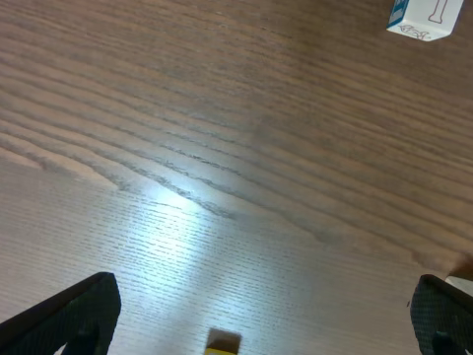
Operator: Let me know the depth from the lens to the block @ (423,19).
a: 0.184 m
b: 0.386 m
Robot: a: 0.184 m
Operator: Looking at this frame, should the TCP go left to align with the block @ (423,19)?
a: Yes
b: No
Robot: b: No
